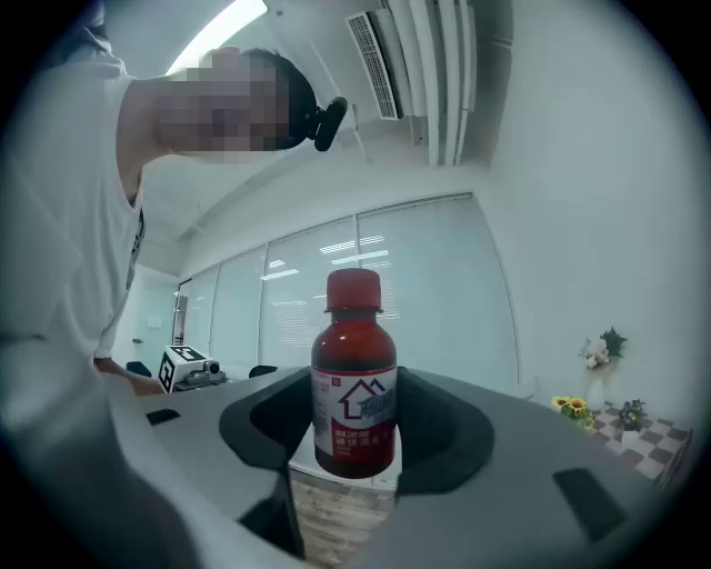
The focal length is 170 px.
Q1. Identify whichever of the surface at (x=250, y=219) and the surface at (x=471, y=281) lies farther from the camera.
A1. The surface at (x=250, y=219)

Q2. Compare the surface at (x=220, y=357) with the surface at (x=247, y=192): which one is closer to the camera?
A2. The surface at (x=220, y=357)

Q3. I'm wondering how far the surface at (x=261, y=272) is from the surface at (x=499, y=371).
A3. 2.23 m

